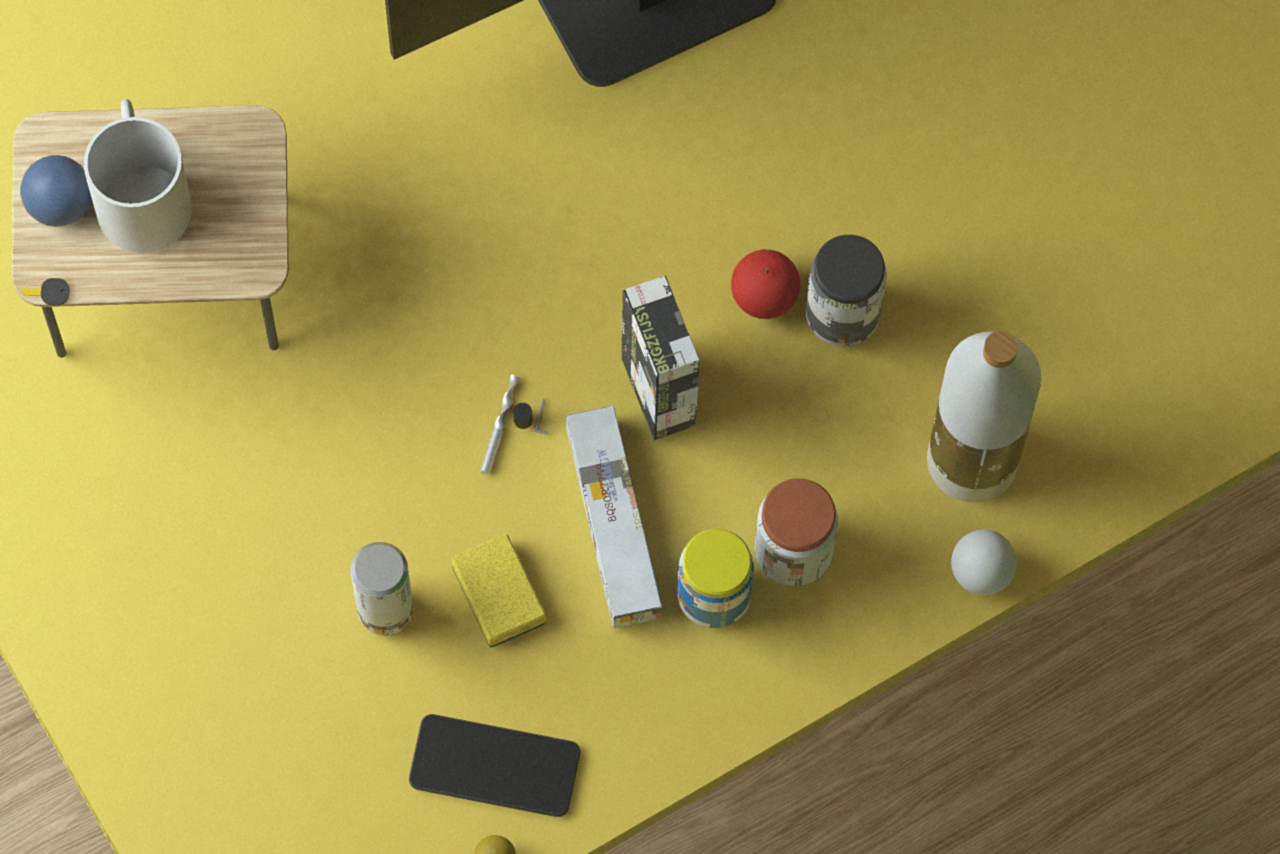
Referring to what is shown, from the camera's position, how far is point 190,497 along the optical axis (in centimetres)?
423.5

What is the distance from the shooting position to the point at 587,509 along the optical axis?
13.792ft

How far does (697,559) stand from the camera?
4109 millimetres

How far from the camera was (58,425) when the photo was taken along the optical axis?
4258mm

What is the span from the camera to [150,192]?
413.9cm

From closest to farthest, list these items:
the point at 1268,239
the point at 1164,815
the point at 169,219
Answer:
the point at 169,219 → the point at 1268,239 → the point at 1164,815

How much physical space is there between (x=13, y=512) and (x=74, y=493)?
6.1 cm

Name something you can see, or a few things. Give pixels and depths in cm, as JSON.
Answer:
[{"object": "cap", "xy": [522, 415], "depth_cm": 423.9}, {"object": "bottle", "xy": [983, 416], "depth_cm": 402.0}]

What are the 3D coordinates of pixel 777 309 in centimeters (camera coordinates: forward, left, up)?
(426.0, -13.3, 11.3)

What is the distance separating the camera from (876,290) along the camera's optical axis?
418.6cm

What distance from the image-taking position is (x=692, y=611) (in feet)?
13.67

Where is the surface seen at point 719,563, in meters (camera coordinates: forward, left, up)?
(4.107, -0.074, -0.127)

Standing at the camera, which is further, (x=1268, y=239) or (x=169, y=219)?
(x=1268, y=239)

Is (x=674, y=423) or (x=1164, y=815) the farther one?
(x=1164, y=815)

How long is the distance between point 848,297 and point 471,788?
58.3 centimetres

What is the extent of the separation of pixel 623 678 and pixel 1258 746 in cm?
113.1

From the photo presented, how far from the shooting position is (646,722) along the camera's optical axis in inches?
164.00

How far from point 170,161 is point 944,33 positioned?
81.0 centimetres
